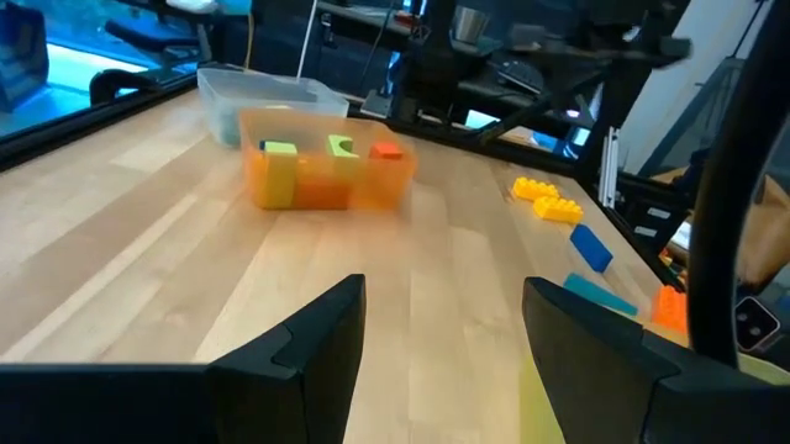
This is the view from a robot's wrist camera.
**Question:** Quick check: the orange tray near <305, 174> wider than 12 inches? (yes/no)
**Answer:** no

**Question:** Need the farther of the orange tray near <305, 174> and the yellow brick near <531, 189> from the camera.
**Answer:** the yellow brick

